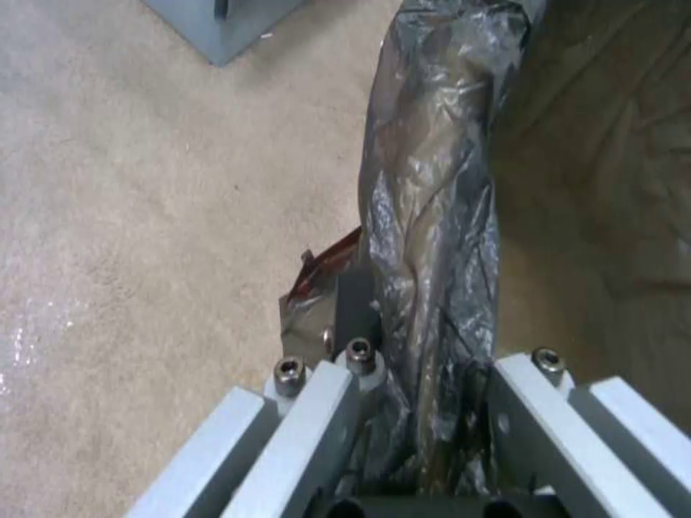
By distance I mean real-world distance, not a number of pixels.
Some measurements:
(1) The spot at pixel (166, 185) and the spot at pixel (254, 338): distance?
Solution: 0.181 metres.
(2) Is the spot at pixel (166, 185) in excess of 0.18 metres from the lens?
Solution: Yes.
(3) Estimate the real-world distance between the spot at pixel (208, 376) and the spot at pixel (138, 139).
Solution: 0.249 metres.
(4) Looking at this photo, is the spot at pixel (101, 465) or the spot at pixel (212, 215) farther from where the picture was taken?
Solution: The spot at pixel (212, 215).
(5) does the spot at pixel (138, 139) sit closer to the lens than the spot at pixel (108, 315) does
Solution: No.
(6) Camera distance of the spot at pixel (208, 376)?
Solution: 0.369 metres.
(7) depth from camera for the spot at pixel (254, 338)
Solution: 0.403 metres.
